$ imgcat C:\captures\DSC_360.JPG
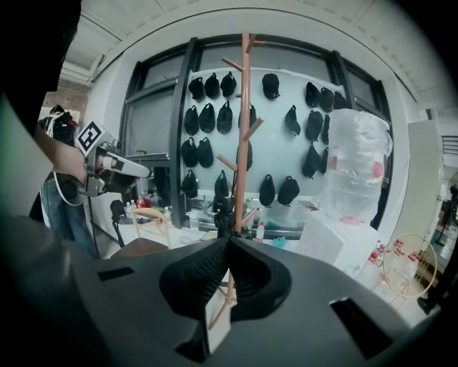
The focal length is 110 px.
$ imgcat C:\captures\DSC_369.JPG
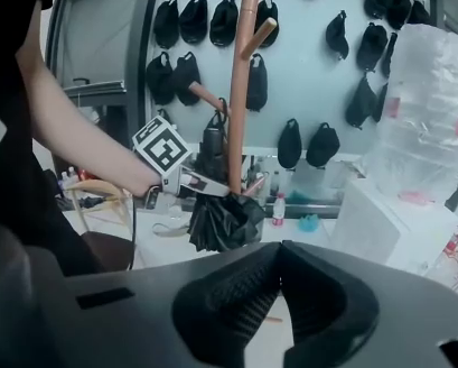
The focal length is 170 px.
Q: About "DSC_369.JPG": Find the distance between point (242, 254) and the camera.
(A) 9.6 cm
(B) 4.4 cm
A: A
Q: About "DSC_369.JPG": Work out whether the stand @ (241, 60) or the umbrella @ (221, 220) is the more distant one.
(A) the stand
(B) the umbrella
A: B
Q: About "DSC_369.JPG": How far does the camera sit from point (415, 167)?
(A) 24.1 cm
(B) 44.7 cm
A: A
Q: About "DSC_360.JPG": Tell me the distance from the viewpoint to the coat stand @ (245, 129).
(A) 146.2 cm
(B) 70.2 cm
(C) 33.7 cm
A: C
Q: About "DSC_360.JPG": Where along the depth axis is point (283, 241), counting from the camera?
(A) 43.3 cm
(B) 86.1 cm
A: B
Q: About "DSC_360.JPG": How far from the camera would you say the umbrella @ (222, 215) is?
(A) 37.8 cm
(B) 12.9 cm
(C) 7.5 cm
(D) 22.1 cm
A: A
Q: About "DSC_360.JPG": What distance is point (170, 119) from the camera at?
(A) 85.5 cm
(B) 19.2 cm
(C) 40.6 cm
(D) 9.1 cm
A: A
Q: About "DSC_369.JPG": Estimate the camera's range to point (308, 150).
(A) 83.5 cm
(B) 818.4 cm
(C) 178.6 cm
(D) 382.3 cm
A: A
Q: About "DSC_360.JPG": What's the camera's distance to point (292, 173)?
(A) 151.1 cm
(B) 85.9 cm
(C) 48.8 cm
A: B
